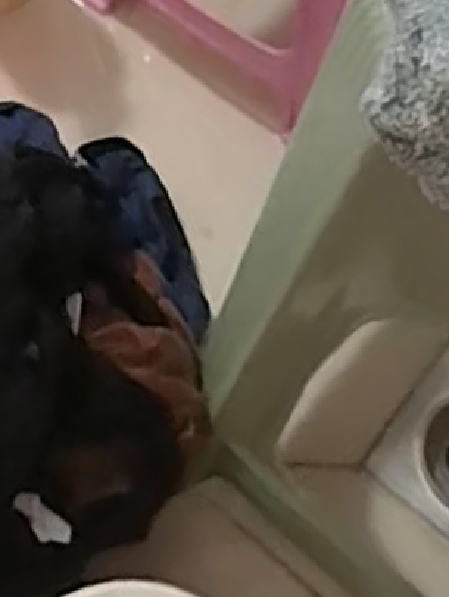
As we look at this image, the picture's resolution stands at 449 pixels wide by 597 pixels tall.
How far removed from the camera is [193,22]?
0.810 meters

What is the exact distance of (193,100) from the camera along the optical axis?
0.834 metres

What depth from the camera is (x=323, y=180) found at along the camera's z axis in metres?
0.446

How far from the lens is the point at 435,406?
2.503ft

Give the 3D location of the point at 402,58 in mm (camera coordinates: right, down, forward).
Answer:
(40, -54, 228)

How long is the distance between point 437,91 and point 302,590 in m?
0.528

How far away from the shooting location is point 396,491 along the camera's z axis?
0.736 m

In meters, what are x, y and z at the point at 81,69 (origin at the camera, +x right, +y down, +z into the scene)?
(-0.123, -0.195, 0.862)

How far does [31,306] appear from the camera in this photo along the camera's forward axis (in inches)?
21.36

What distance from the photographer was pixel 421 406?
765 millimetres

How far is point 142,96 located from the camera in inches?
33.27

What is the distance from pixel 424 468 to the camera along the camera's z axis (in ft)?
2.453

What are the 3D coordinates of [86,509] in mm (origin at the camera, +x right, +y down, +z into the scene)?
(-75, 113, 586)
